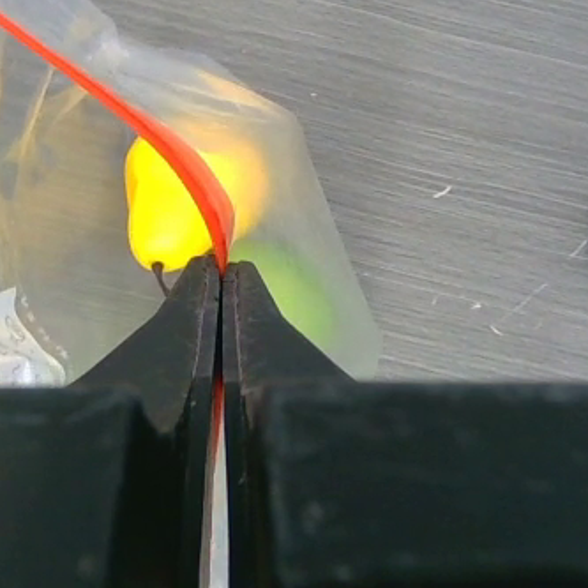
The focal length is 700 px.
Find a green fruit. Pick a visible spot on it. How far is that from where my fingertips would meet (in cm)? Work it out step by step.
Where the fingertips would meet: pixel (220, 274), depth ≈ 14.9 cm
Green fruit: pixel (301, 299), depth ≈ 41.7 cm
Forward = object depth - fingertip depth = 41.7 - 14.9 = 26.8 cm
Right of the fingertips ≈ 4.4 cm
Down from the fingertips ≈ 4.7 cm
Distance = √(forward² + right² + down²) = √(26.8² + 4.4² + 4.7²) = 27.6 cm
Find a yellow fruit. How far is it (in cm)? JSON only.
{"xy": [166, 232], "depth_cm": 34.4}
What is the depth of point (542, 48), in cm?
46.0
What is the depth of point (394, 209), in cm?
43.2
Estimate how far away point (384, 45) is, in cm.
45.8
